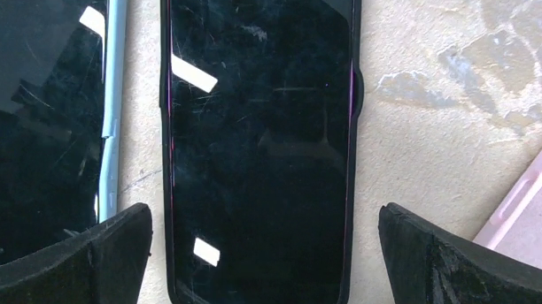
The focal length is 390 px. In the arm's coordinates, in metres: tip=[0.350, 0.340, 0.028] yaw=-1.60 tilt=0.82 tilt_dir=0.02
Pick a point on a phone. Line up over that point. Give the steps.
Phone: at (263, 87)
Where the gripper would land: (265, 208)
Offset right in the picture ≈ 0.000 m
Offset up in the picture ≈ 0.047 m
Picture right, in the arm's axes = (cos(yaw), sin(yaw)) = (cos(-1.60), sin(-1.60)) = (-0.029, -1.000)
Picture up, in the arm's axes = (-sin(yaw), cos(yaw)) = (1.000, -0.029)
Move = offset right * picture right + offset up * picture up = 0.000 * (-0.029, -1.000) + 0.047 * (1.000, -0.029) = (0.047, -0.001) m
New position = tip + move = (0.350, 0.340) + (0.047, -0.001) = (0.397, 0.339) m
Length of the move = sqrt(0.047^2 + (-0.001)^2) = 0.047 m
Lined up already (within 0.02 m)? 0.047 >= 0.02, so no
